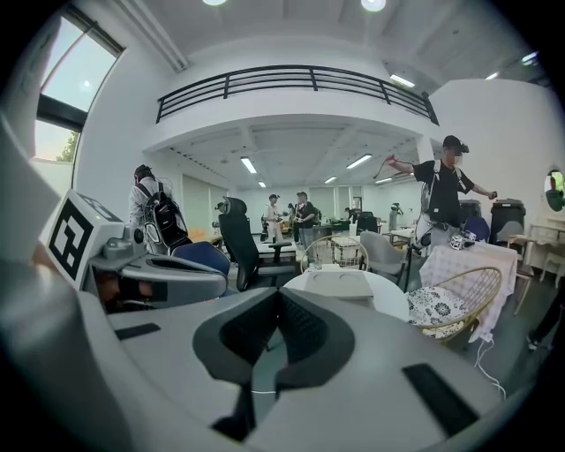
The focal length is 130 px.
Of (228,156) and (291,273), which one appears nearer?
(291,273)

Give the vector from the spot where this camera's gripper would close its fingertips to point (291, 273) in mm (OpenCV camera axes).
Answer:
(73, 254, 681)

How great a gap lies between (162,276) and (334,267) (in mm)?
1052

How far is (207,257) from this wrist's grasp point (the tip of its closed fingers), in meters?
0.976

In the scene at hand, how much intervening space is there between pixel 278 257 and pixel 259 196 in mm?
4748

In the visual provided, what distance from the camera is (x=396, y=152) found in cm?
293.0

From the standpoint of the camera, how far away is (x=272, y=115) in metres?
1.568

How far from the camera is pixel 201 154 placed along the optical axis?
289.1cm

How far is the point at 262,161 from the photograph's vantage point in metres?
3.911

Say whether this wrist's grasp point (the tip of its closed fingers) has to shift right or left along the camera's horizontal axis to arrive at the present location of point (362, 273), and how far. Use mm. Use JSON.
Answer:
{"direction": "right", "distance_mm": 358}

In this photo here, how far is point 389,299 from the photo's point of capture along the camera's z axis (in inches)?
14.13

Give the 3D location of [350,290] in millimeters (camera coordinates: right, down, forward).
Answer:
(244, 234, 408)

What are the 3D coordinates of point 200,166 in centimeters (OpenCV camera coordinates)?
(-249.4, -176.9, 361.8)

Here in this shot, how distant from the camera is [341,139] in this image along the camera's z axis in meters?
2.474

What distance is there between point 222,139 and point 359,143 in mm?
3211

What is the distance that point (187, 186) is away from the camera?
3.201 metres

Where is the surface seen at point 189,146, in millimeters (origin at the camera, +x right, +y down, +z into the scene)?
(-2075, -1728, 2437)

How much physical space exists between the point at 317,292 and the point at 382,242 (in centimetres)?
85.1

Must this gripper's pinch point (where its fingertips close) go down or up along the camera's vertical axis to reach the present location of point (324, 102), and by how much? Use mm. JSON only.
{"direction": "up", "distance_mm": 1825}

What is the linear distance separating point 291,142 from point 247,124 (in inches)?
56.18

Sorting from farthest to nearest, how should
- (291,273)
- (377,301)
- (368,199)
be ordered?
(368,199)
(291,273)
(377,301)

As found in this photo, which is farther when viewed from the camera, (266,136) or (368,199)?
(368,199)

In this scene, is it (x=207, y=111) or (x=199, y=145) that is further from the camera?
(x=199, y=145)

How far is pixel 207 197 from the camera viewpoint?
14.042 feet

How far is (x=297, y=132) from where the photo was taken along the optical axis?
2.449 m

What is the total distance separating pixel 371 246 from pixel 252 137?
2784 mm

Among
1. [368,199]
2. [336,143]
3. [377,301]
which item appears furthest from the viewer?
[368,199]
